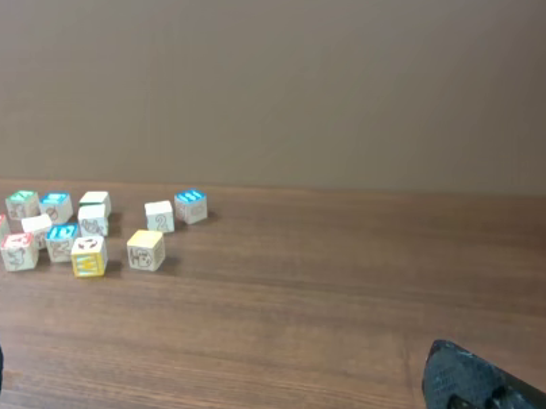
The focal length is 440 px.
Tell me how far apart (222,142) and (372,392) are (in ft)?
1.309

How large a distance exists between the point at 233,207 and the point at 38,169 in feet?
1.110

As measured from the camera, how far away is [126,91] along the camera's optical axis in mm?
594

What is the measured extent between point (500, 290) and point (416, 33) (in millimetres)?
306

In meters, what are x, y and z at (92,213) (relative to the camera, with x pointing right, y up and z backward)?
(-0.212, -0.011, -0.492)

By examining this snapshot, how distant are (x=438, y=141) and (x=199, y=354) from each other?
42.3cm

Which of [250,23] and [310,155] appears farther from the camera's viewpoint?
[310,155]

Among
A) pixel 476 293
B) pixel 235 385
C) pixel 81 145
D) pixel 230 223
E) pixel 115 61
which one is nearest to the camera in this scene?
pixel 235 385

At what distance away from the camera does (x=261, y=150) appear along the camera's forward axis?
622 mm

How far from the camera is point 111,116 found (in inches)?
24.10

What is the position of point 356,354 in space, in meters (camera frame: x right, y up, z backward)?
(0.063, -0.116, -0.352)

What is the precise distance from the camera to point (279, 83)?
1.898 feet

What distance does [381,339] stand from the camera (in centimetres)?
36.7

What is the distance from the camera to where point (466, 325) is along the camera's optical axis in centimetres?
38.5

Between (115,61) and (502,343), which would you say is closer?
(502,343)

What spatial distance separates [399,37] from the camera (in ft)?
1.789

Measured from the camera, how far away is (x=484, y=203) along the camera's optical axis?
23.47 inches

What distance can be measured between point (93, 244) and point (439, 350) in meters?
0.397

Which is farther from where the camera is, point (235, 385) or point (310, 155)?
point (310, 155)

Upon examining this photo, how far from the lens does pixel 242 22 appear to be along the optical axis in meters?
0.547

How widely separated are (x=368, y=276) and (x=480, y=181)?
26.9cm

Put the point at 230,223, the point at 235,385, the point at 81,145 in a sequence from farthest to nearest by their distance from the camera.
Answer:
1. the point at 81,145
2. the point at 230,223
3. the point at 235,385

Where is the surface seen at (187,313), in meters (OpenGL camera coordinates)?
(-0.077, -0.098, -0.385)
